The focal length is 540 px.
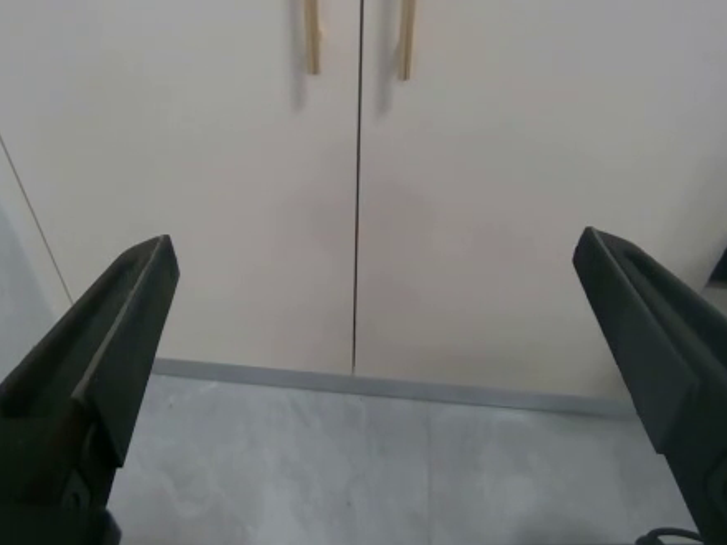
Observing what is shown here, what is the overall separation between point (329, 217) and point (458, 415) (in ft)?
1.37

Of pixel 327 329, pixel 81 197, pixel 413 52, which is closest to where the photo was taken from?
pixel 413 52

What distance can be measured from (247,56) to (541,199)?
320mm

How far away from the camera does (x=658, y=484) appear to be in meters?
0.76

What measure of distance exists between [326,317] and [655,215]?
0.38m

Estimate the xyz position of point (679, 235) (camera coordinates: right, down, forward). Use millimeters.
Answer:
(334, -39, 582)

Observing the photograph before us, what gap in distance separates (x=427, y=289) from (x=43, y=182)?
0.44 meters

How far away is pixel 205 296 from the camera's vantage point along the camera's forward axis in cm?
66.5

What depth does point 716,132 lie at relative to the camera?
50.8cm

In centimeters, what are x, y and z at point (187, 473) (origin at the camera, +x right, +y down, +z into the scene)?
(-24.8, 28.3, 74.5)

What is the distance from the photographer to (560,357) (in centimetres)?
71.0

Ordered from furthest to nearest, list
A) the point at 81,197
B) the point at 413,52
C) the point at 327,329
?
the point at 327,329, the point at 81,197, the point at 413,52

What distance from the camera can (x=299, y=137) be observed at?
1.723ft

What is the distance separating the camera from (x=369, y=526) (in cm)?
70.6

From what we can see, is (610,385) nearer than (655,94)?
No

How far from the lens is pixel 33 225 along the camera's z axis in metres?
0.60

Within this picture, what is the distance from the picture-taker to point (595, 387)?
2.447ft

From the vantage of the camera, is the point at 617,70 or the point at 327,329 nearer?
the point at 617,70

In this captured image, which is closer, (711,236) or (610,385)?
(711,236)

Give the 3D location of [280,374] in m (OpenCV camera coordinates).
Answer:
(-0.129, 0.157, 0.825)

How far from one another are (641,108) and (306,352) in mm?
473

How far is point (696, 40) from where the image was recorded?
456 mm

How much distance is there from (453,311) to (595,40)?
33.0cm
